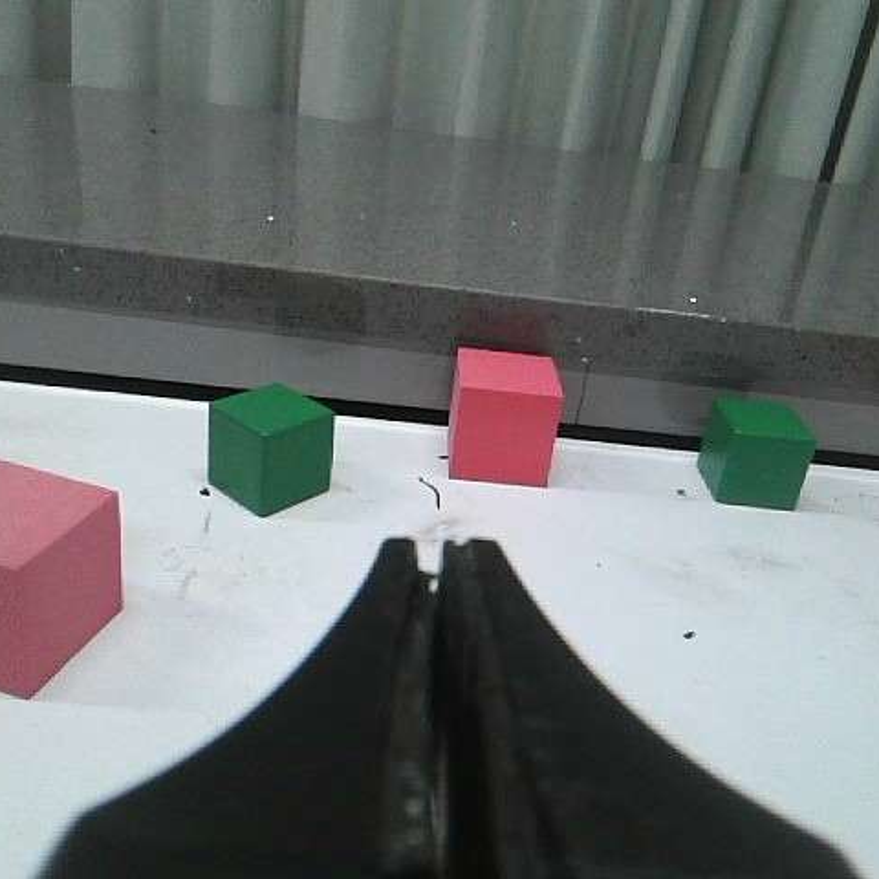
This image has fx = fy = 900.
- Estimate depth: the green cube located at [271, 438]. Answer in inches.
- about 17.7in
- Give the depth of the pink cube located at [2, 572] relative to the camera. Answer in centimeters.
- about 31.4cm
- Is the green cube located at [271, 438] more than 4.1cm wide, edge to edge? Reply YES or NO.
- YES
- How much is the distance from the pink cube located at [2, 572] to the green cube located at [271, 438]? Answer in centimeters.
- about 15.6cm
